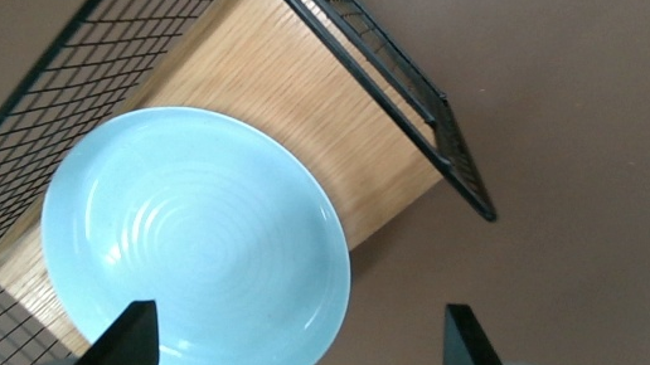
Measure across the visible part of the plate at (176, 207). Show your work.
Real span ~ 17.0 cm
Edges: (64, 160), (330, 342)
Span in the image = sqrt((330 - 64)**2 + (342 - 160)**2) = 322 px
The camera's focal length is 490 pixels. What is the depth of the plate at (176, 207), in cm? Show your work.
Distance = focal length * real span / span in the image = 490 * 17.0 / 322 = 25.9 cm
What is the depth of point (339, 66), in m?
0.255
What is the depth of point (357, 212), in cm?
27.5
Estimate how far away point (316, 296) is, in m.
0.267
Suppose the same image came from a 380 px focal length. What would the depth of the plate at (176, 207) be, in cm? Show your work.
Distance = focal length * real span / span in the image = 380 * 17.0 / 322 = 20.1 cm
